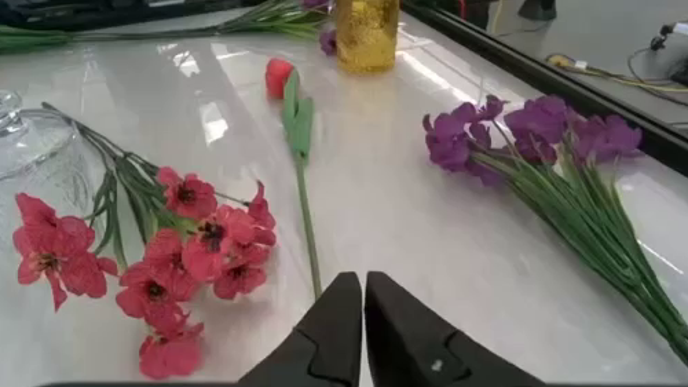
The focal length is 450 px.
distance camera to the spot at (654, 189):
31.8 cm.
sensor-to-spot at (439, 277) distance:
25.3 cm.
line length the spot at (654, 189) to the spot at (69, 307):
37.8 cm.
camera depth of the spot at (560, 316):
23.5 cm.
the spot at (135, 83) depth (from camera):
42.8 cm.
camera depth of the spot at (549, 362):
21.4 cm.
